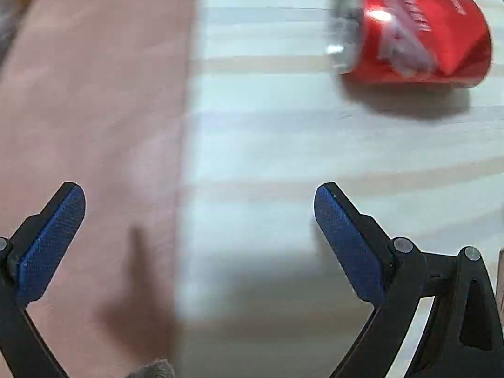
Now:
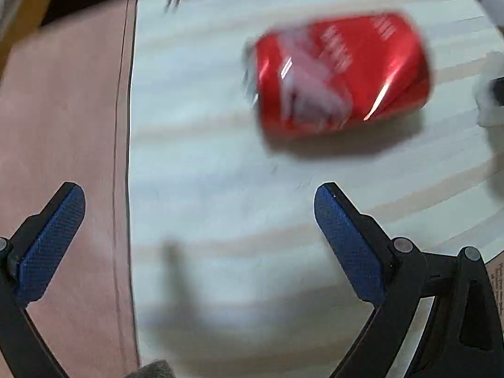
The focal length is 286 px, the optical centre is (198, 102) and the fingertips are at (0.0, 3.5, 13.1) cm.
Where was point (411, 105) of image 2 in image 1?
[472, 80]
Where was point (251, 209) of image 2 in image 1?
[323, 152]
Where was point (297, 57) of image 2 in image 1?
[395, 7]
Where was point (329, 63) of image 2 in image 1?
[420, 21]
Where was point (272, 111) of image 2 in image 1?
[369, 50]
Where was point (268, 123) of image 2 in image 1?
[362, 62]
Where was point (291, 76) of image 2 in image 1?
[394, 19]
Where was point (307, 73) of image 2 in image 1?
[404, 23]
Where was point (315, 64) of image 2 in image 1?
[409, 18]
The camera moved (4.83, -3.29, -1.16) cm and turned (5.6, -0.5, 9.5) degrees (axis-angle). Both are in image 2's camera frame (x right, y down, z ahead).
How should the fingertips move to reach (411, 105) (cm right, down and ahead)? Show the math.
Match in image 1: (472, 80)
Lens distortion: too large to triangulate
Estimated depth ≈ 13.1 cm
Right of the camera ≈ 12.3 cm
Down from the camera ≈ 0.2 cm
From the fingertips = (right, down, depth) - fingertips = (12.3, 0.2, 13.1) - (0.0, 3.5, 13.1) = (12.3, -3.3, 0.0) cm
Would the fingertips close on that exact spot? no
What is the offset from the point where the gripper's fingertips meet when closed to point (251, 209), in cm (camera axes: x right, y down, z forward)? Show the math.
Match in image 1: (323, 152)
Lens distortion: too large to triangulate
Estimated depth ≈ 16.2 cm
Right of the camera ≈ 3.2 cm
Down from the camera ≈ 6.5 cm
From the fingertips = (right, down, depth) - fingertips = (3.2, 6.5, 16.2) - (0.0, 3.5, 13.1) = (3.2, 3.0, 3.1) cm
Would the fingertips close on that exact spot? no
